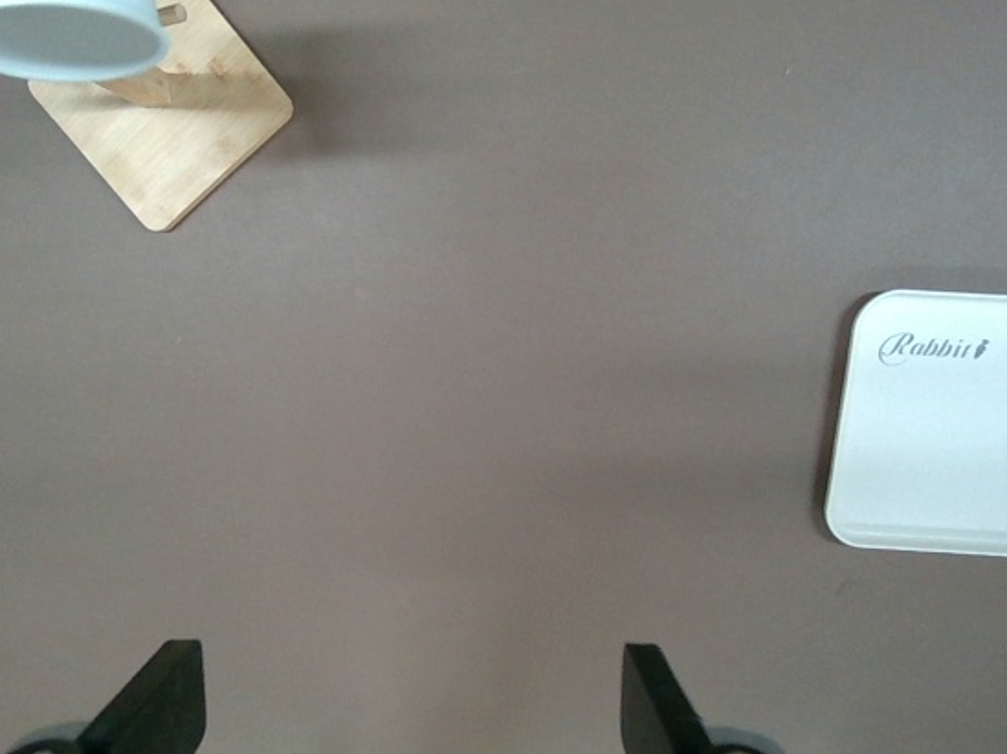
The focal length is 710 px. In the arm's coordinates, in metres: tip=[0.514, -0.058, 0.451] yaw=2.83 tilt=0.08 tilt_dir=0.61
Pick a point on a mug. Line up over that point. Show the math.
Mug: pixel (54, 21)
Spot straight below the gripper: (470, 404)
Offset right in the picture ≈ -0.176 m
Offset up in the picture ≈ 0.217 m
Picture right, in the arm's axes = (cos(yaw), sin(yaw)) = (cos(2.83), sin(2.83)) = (-0.952, 0.307)
Picture up, in the arm's axes = (-sin(yaw), cos(yaw)) = (-0.307, -0.952)
Move = offset right * picture right + offset up * picture up = -0.176 * (-0.952, 0.307) + 0.217 * (-0.307, -0.952) = (0.101, -0.261) m
New position = tip + move = (0.514, -0.058) + (0.101, -0.261) = (0.615, -0.319) m
Distance to move = sqrt(0.101^2 + (-0.261)^2) = 0.280 m
Lined up to begin with (within 0.02 m)? 0.280 >= 0.02, so no
